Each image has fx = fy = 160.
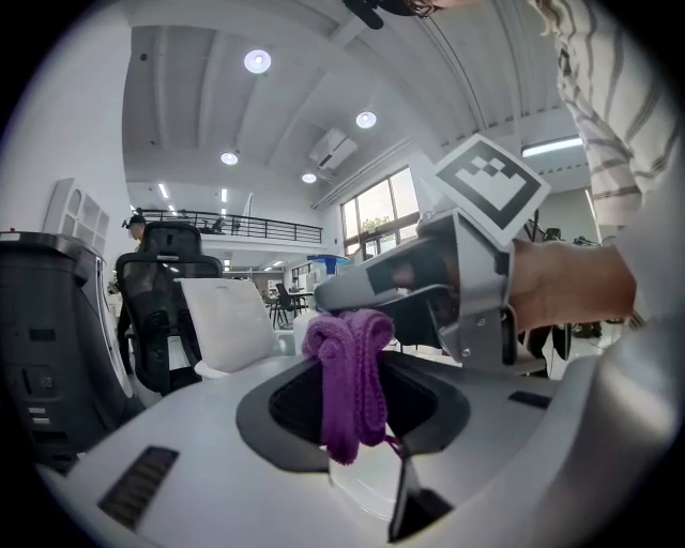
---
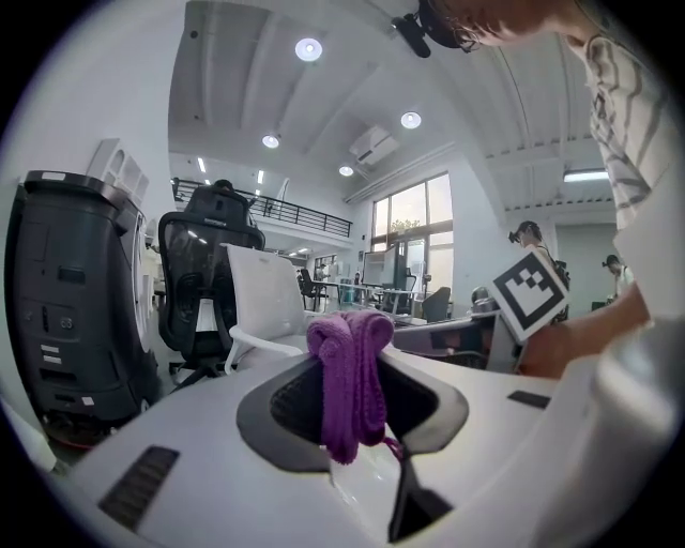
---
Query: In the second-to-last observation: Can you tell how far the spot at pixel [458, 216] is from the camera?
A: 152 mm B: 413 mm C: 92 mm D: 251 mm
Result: C
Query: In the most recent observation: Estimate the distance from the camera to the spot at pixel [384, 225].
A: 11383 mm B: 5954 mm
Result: B
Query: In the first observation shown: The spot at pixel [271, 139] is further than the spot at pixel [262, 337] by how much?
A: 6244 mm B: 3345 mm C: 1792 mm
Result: B
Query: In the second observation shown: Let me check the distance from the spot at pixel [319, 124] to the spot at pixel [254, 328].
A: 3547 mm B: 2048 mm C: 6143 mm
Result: C
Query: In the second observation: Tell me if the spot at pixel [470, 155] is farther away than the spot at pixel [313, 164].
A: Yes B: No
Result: B
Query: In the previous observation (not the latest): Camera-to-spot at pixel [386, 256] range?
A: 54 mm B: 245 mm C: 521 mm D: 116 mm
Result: D
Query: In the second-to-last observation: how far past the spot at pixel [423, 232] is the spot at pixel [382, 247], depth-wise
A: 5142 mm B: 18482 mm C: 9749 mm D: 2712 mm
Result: A
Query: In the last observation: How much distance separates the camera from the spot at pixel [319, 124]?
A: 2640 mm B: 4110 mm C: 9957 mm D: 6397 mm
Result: B
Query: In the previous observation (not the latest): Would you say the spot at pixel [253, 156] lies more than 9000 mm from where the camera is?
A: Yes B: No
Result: B
